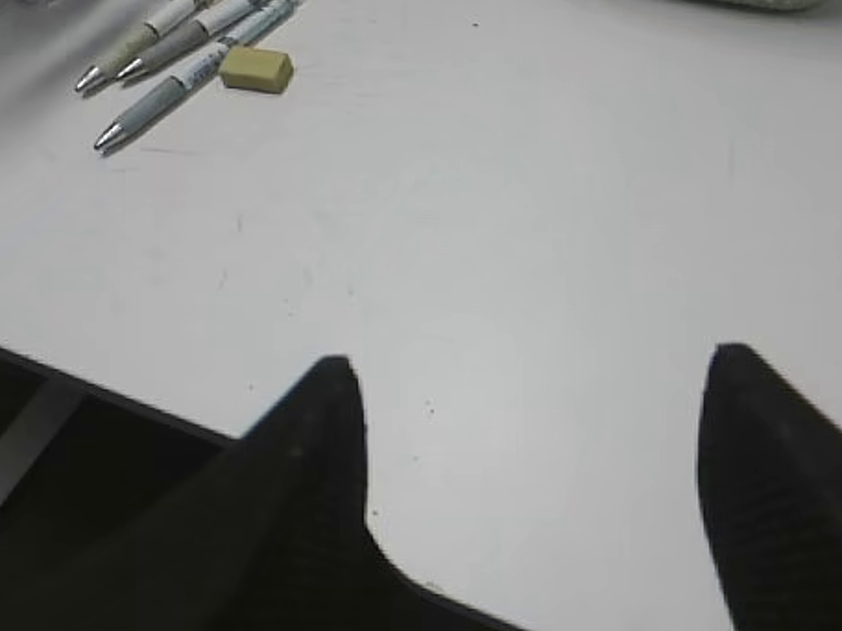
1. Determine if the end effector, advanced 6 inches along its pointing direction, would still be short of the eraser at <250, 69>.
Yep.
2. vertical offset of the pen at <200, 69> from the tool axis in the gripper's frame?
2.1 inches down.
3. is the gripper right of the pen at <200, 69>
Yep.
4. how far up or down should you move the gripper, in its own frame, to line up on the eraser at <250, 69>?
2.0 inches down.
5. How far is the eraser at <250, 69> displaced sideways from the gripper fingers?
5.7 inches left.
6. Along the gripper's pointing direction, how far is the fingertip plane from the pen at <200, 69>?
15.4 inches.
